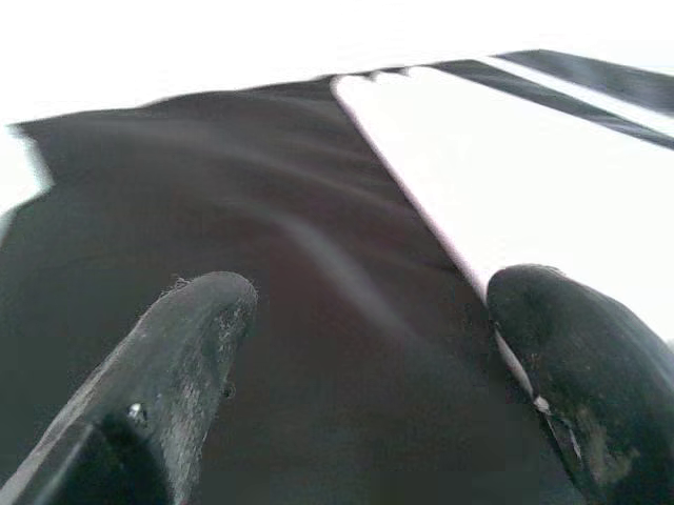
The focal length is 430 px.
farther from camera: the surface at (527, 269) or the surface at (155, 352)?
Answer: The surface at (527, 269) is more distant.
Give me the depth of the surface at (142, 341).
Answer: 2.6 inches.
depth of the surface at (245, 318)
Answer: Depth: 3.6 inches.
Distance of the surface at (592, 341) from camera < 5.1 inches? Write 1 for yes and 0 for no.
Answer: 1
Not the pixel distance, the real one: how far is the surface at (212, 305) from the surface at (245, 318)?
Answer: Approximately 0.6 inches.
So how far away from us is the surface at (217, 389) in this picture?
Answer: That's 3.1 inches.
Work out how far the surface at (592, 341) is from the surface at (527, 269).
Answer: 0.9 inches or so.
